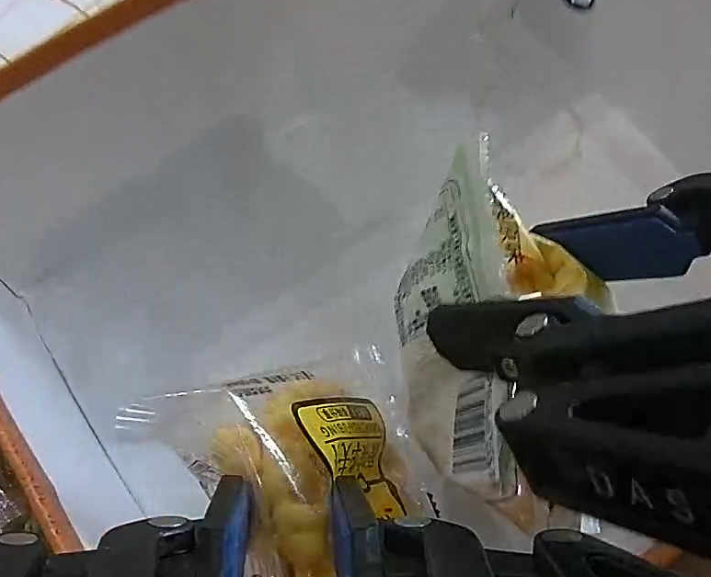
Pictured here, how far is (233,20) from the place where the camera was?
0.753ft

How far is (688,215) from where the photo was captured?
15.3cm

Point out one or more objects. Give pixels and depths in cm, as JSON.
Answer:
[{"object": "orange-rimmed white box", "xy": [201, 197], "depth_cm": 28.9}]

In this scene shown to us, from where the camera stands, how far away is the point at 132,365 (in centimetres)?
26.2

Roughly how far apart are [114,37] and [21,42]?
18.4cm

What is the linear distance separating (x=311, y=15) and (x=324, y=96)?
0.182ft

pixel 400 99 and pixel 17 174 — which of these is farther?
pixel 400 99

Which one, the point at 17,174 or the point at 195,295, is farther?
the point at 195,295

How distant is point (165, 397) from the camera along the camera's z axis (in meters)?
0.255

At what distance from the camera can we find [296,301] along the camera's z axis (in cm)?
27.6

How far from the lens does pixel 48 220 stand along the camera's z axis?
0.246 meters

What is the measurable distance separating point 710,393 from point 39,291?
10.22 inches

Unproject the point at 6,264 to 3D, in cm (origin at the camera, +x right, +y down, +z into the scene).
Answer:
(-13.7, -1.1, 24.7)

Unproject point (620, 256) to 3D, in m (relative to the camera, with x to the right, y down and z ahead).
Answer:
(0.070, -0.009, 0.172)

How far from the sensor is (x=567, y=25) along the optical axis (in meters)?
0.321

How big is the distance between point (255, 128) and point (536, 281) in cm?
16.6

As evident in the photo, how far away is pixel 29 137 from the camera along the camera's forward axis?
20.6cm

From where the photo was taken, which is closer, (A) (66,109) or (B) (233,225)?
(A) (66,109)
